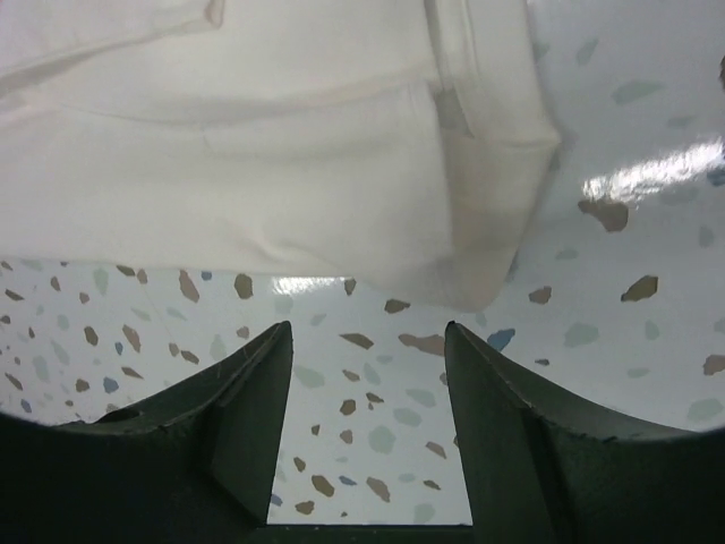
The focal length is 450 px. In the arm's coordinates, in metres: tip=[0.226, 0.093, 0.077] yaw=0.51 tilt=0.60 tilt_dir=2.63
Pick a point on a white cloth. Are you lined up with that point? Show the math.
White cloth: pixel (275, 142)
Going straight down, the gripper lands at: (415, 269)
Gap right in the image ~ -0.068 m
Gap up in the image ~ 0.055 m
Image right, in the arm's axes = (cos(yaw), sin(yaw)) = (cos(0.51), sin(0.51)) = (0.873, 0.488)
Image up, in the arm's axes = (-sin(yaw), cos(yaw)) = (-0.488, 0.873)
Move = gap right * image right + gap up * image up = -0.068 * (0.873, 0.488) + 0.055 * (-0.488, 0.873) = (-0.086, 0.015) m
New position = tip + move = (0.226, 0.093) + (-0.086, 0.015) = (0.140, 0.108) m
Length of the move = sqrt((-0.086)**2 + 0.015**2) = 0.087 m
Lined up (within 0.02 m)? 0.087 >= 0.02, so no
